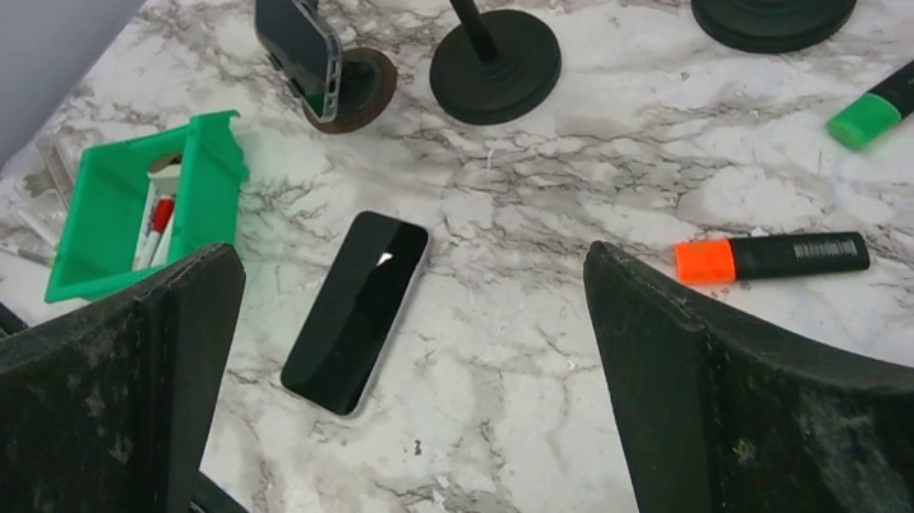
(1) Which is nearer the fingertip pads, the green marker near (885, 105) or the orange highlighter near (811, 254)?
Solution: The orange highlighter.
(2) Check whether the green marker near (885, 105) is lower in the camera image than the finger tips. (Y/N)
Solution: N.
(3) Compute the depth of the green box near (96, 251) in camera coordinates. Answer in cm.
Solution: Approx. 49.4 cm.
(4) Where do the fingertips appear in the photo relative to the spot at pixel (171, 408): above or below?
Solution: Above.
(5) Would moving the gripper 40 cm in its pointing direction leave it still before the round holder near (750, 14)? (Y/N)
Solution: N.
